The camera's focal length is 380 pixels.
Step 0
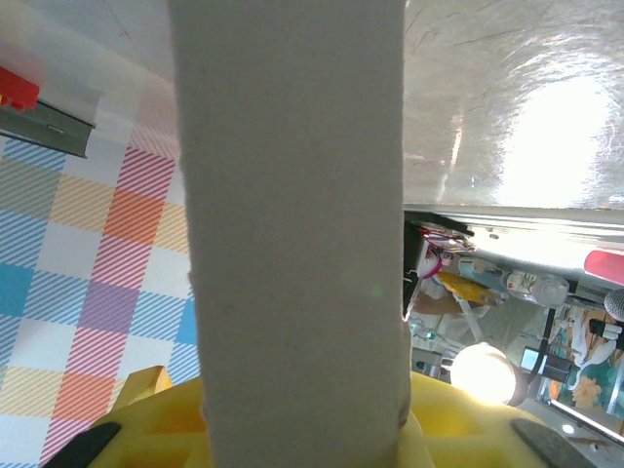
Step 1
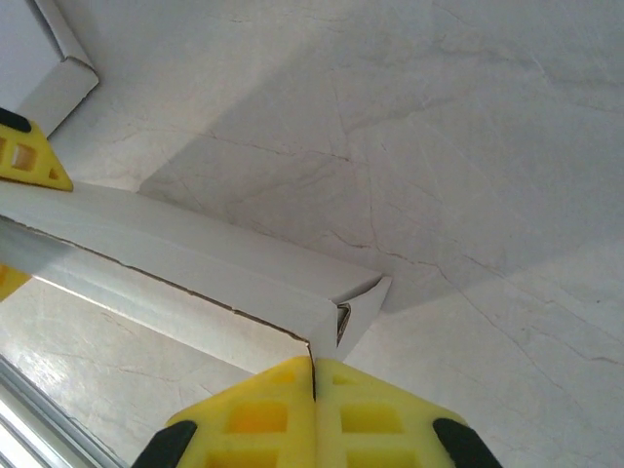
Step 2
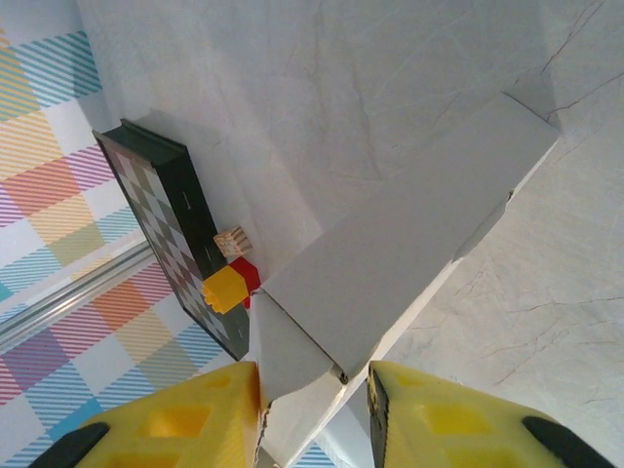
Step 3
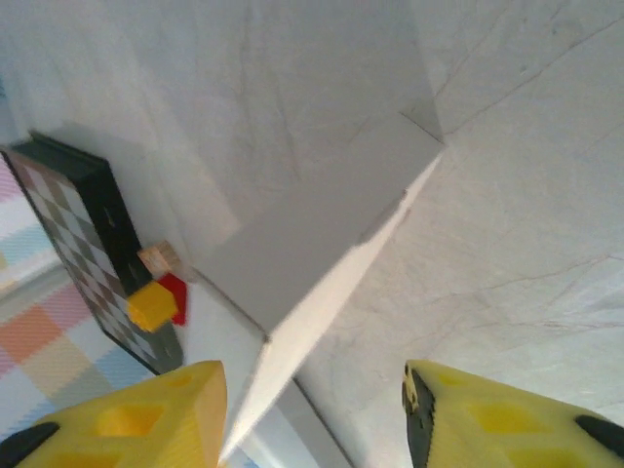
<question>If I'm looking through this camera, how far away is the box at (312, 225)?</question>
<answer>12.5 cm</answer>
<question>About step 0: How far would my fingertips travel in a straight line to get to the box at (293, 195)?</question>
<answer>5.9 cm</answer>
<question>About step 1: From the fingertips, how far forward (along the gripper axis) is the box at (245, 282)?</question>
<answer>3.1 cm</answer>
